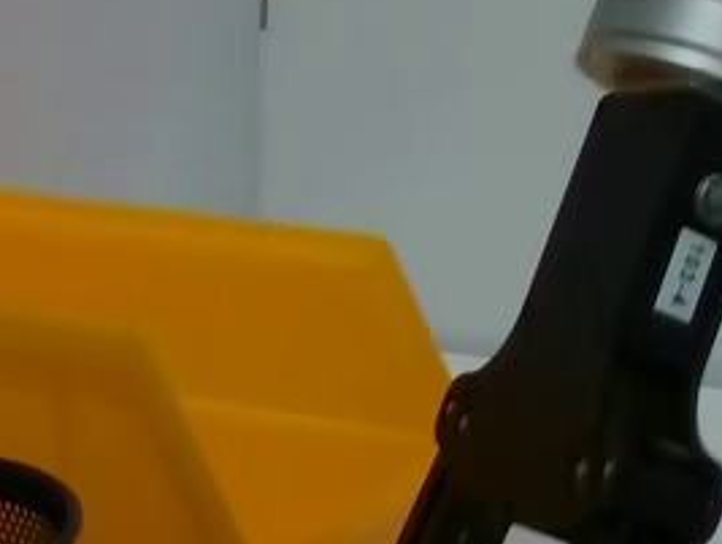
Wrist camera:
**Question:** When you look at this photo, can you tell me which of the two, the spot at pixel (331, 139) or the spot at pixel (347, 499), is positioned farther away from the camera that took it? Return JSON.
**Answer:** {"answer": "spot at pixel (331, 139)"}

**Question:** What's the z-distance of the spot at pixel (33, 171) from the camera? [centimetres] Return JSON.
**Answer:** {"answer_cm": 68.1}

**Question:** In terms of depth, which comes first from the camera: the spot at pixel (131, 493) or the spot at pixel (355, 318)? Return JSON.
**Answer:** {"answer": "spot at pixel (131, 493)"}

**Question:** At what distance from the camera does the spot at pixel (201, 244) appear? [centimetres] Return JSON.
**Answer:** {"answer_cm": 53.2}

